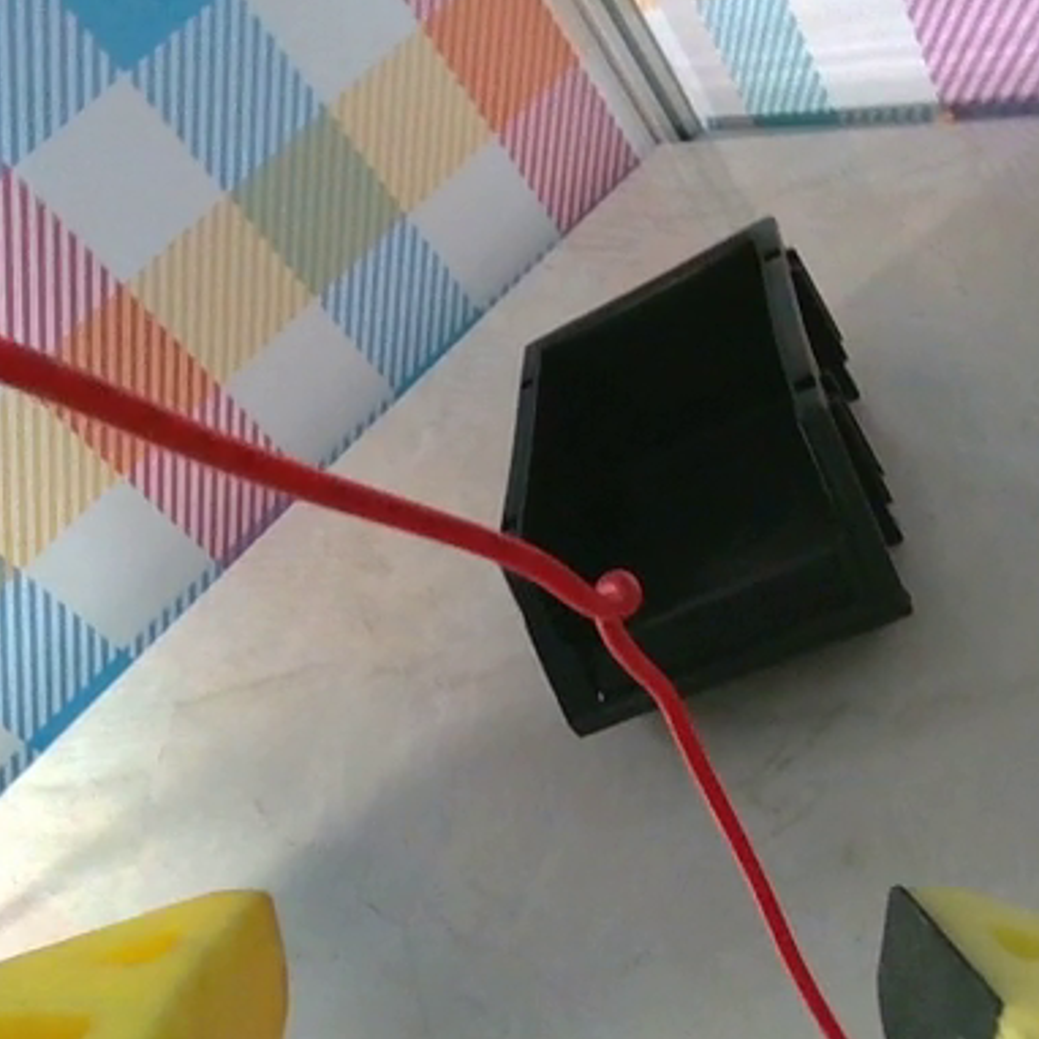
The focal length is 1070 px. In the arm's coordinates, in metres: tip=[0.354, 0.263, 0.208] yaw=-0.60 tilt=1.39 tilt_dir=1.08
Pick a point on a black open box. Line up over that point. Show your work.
Black open box: at (703, 485)
Spot straight below the gripper: below the image
Error right in the image ≈ -0.045 m
Error up in the image ≈ 0.329 m
Image right, in the arm's axes = (cos(yaw), sin(yaw)) = (cos(-0.60), sin(-0.60)) = (0.825, -0.565)
Image up, in the arm's axes = (-sin(yaw), cos(yaw)) = (0.565, 0.825)
Move = error right × image right + error up × image up = -0.045 × (0.825, -0.565) + 0.329 × (0.565, 0.825) = (0.149, 0.297) m
New position = tip + move = (0.354, 0.263) + (0.149, 0.297) = (0.503, 0.560) m
Length of the move = √(0.149² + 0.297²) = 0.332 m
Already lined up (within 0.02 m)? 0.332 ≥ 0.02, so no
